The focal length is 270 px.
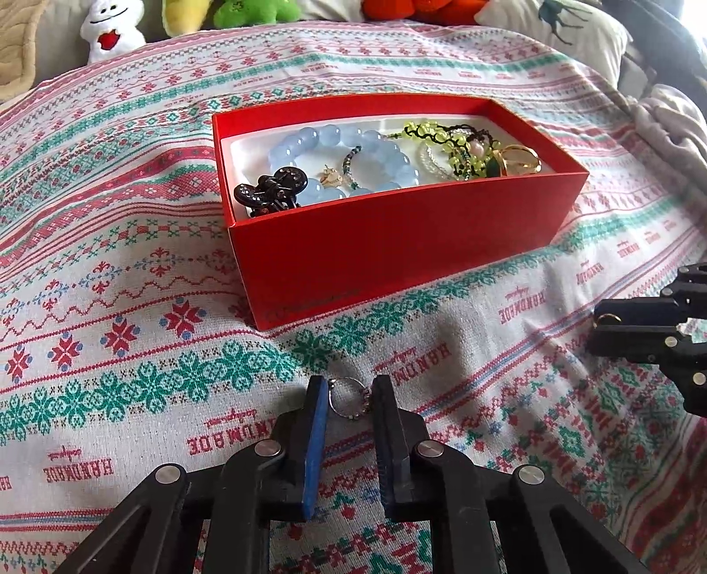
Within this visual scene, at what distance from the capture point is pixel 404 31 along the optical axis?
0.36 m

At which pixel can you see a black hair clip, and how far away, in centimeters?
(271, 189), 10.2 centimeters

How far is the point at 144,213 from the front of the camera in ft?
0.47

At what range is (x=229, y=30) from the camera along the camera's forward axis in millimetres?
300

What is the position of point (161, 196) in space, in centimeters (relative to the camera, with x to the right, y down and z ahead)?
(-11.3, -6.0, 16.1)

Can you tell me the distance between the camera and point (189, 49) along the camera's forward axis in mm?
271

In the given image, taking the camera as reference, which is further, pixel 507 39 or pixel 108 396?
pixel 507 39

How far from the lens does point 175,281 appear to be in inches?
4.90

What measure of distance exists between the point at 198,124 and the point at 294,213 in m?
0.18

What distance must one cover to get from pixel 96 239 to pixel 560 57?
0.64 metres

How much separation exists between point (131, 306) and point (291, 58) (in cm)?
32.4

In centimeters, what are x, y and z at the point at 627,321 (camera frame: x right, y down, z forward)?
(14.8, 1.3, 12.8)

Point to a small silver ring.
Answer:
[348,401]

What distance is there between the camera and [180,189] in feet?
0.55

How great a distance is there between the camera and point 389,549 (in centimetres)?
8.2

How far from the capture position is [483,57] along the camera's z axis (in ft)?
1.23

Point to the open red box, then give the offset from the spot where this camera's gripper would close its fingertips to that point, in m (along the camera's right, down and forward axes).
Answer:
(397, 247), offset (0.017, -0.054, -0.009)

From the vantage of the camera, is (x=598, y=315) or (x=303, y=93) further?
(x=303, y=93)

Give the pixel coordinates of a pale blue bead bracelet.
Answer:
(376, 149)

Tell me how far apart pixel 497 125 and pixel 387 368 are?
17.7 centimetres

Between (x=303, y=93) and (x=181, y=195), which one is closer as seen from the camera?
(x=181, y=195)
